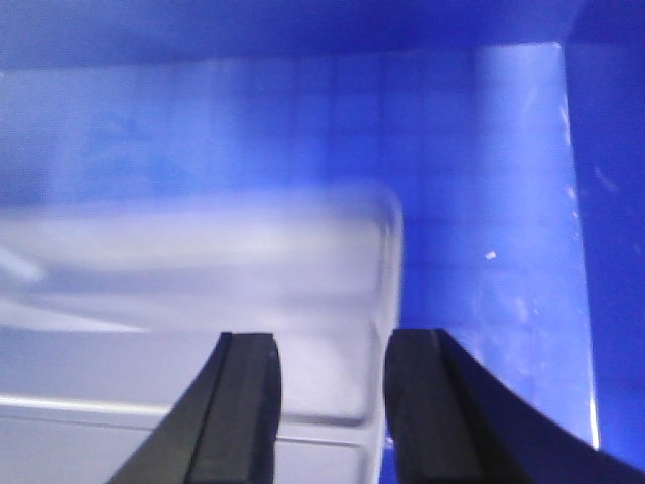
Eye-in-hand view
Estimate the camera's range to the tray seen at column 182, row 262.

32.2 cm

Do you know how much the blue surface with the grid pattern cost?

I can't tell its price from a photo.

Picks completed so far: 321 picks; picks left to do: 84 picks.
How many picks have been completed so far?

So far, 321 picks have been completed.

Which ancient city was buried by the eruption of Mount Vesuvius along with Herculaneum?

Pompeii.

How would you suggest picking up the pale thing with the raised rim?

Grip it gently by its rim.

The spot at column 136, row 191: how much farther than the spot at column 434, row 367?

25.2 cm

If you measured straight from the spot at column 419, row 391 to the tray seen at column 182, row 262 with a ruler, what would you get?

25.7 cm

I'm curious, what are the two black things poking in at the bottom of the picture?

The gripper's fingers.

